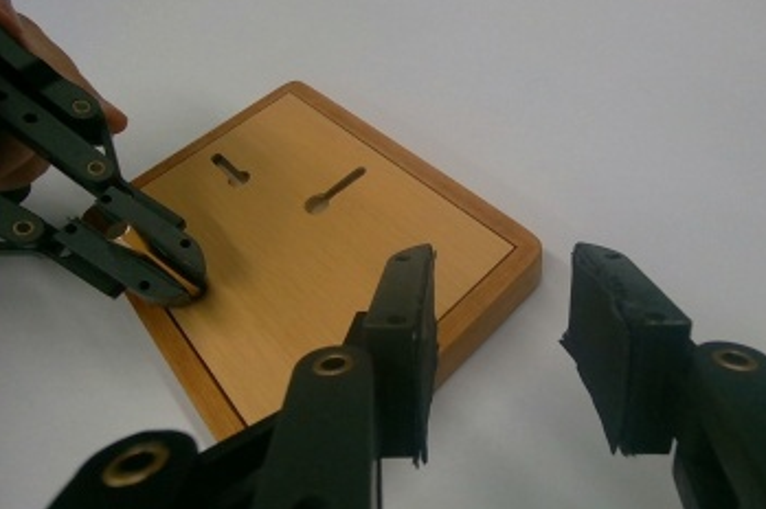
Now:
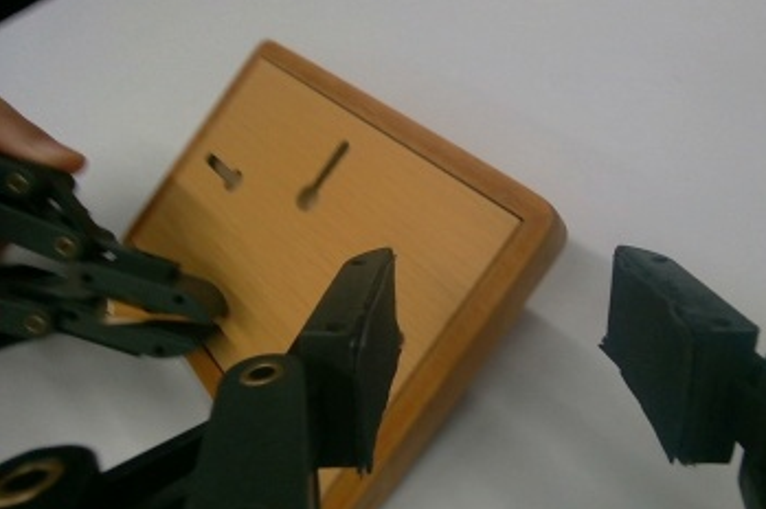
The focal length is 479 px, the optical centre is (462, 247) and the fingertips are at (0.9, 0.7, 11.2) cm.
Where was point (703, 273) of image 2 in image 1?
[652, 270]
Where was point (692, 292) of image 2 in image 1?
[636, 287]
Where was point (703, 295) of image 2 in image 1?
[646, 289]
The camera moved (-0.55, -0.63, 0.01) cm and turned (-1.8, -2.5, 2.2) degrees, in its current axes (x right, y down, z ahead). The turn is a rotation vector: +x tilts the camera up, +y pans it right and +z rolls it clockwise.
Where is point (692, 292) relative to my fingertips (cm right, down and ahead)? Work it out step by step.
Match in image 1: (636, 287)
Lens distortion: small
Without the rotation = (636, 287) rotated by (1.8, 2.5, -2.2) degrees = (661, 265)
Parallax in x = 661 − 692 = -31 px
Pixels from centre = 661 − 462 = 199 px
Depth = (focal length × move right − pixels from centre × move ahead) / parallax = (479 × (-0.55) − 199 × 0.01) / (-31) = (-263.45 − 1.99) / (-31) = -265.44 / (-31) = 8.6 cm
Right of the camera = (x − centre x) × depth / focal length = (692 − 462) × 8.6 / 479 = 4.1 cm
Down from the camera = (y − centre y) × depth / focal length = (292 − 247) × 8.6 / 479 = 0.8 cm
From the fingertips = (right, down, depth) − fingertips = (4.1, 0.8, 8.6) − (0.9, 0.7, 11.2) = (3.2, 0.1, -2.6) cm
Between the fingers? maybe
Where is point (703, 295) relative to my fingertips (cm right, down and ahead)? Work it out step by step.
Match in image 1: (646, 289)
Lens distortion: small
Without the rotation = (646, 289) rotated by (1.8, 2.5, -2.2) degrees = (671, 267)
Parallax in x = 671 − 703 = -32 px
Pixels from centre = 671 − 462 = 209 px
Depth = (focal length × move right − pixels from centre × move ahead) / parallax = (479 × (-0.55) − 209 × 0.01) / (-32) = (-263.45 − 2.09) / (-32) = -265.54 / (-32) = 8.3 cm
Right of the camera = (x − centre x) × depth / focal length = (703 − 462) × 8.3 / 479 = 4.2 cm
Down from the camera = (y − centre y) × depth / focal length = (295 − 247) × 8.3 / 479 = 0.8 cm
From the fingertips = (right, down, depth) − fingertips = (4.2, 0.8, 8.3) − (0.9, 0.7, 11.2) = (3.3, 0.1, -2.9) cm
Between the fingers? maybe
